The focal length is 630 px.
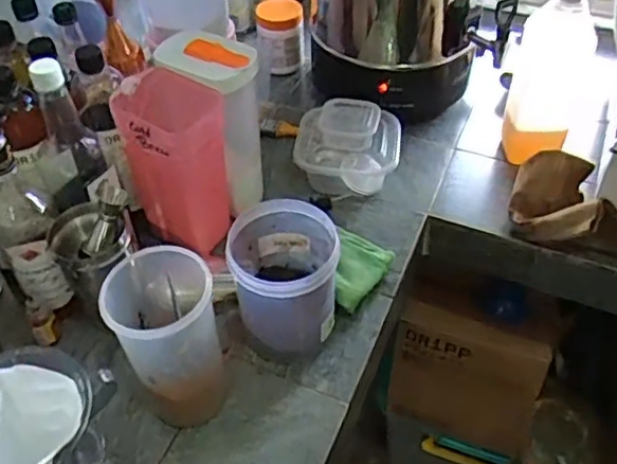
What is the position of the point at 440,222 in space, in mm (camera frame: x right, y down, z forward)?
(178, -15, 869)

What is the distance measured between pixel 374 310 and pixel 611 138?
1.366 ft

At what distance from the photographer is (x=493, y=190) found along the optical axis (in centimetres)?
90.7

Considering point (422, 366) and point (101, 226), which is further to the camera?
point (422, 366)

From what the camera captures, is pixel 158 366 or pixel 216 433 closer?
pixel 158 366

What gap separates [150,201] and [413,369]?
1.888 feet

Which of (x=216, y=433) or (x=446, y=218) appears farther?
(x=446, y=218)

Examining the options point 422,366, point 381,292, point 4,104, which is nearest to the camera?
point 4,104

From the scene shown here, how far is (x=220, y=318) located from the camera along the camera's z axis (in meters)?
0.756

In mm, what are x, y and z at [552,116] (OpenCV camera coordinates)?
(466, -224, 1216)

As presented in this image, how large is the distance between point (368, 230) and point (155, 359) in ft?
1.209

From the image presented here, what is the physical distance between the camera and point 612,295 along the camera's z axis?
2.739 feet

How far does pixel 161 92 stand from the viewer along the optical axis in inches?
29.05

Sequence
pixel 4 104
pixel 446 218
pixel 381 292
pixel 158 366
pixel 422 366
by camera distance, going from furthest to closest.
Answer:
pixel 422 366 > pixel 446 218 > pixel 381 292 > pixel 4 104 > pixel 158 366

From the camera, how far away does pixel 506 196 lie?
0.898 metres

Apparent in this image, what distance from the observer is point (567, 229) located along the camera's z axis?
0.778 meters

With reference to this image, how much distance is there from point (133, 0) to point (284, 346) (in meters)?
0.674

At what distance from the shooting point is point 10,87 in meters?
0.665

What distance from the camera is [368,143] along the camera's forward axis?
867mm

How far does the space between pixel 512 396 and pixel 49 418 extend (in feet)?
2.625

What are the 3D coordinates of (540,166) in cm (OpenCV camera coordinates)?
(30.5, -8.8, 84.7)

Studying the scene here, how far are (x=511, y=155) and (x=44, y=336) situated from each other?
2.213 ft

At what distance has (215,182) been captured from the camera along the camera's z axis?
77.8cm
